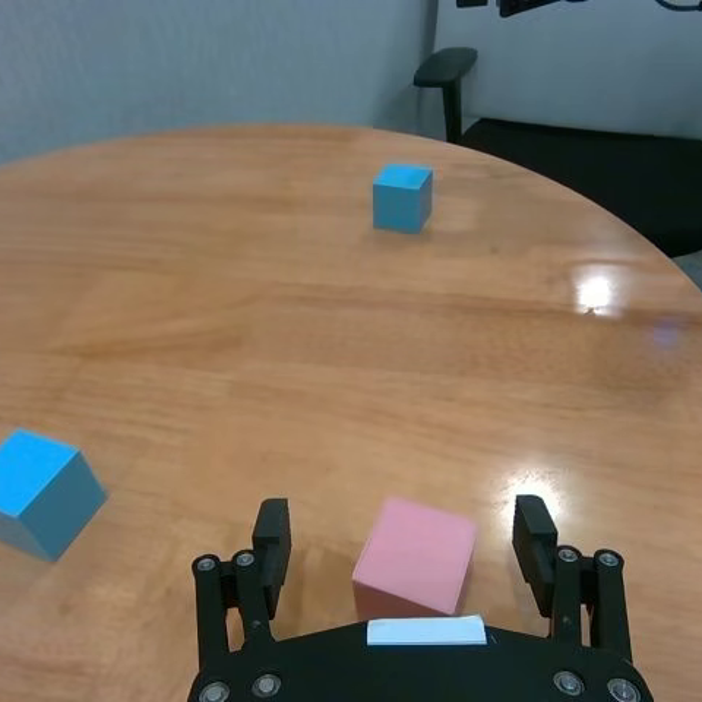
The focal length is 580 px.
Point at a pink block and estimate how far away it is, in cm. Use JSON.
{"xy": [413, 555], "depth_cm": 16.6}
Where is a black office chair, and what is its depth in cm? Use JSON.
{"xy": [610, 170], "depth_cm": 112.1}
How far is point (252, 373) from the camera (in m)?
0.272
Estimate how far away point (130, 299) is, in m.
0.320
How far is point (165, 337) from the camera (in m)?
0.295
